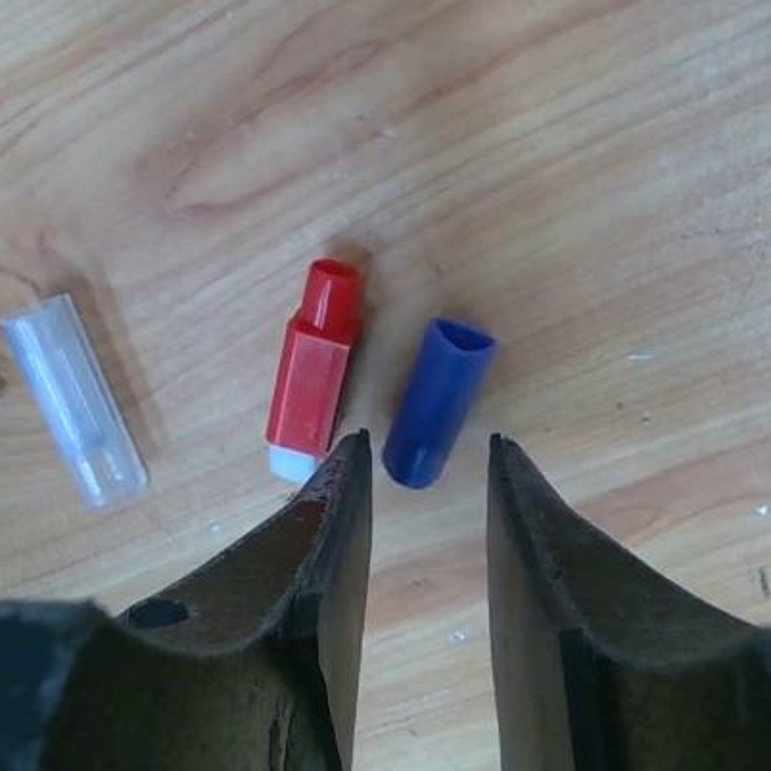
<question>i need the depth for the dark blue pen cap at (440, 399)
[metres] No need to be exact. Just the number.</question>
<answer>0.15</answer>
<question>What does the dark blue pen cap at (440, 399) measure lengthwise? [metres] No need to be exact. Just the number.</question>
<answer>0.03</answer>
